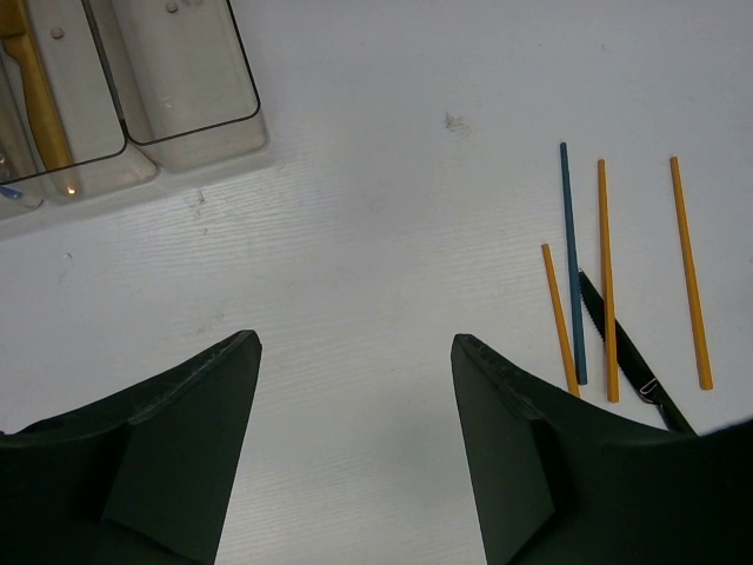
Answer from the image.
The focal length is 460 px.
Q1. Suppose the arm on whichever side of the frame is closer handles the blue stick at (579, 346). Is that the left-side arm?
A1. No

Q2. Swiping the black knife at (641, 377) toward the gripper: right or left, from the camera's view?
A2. Left

